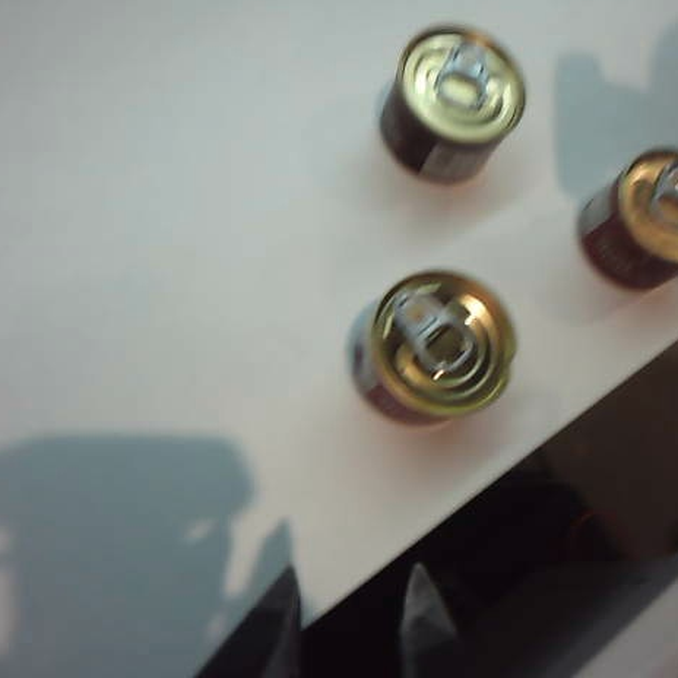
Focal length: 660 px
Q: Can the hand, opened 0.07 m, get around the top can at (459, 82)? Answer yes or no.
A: Yes
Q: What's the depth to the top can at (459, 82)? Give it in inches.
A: 10.5 in
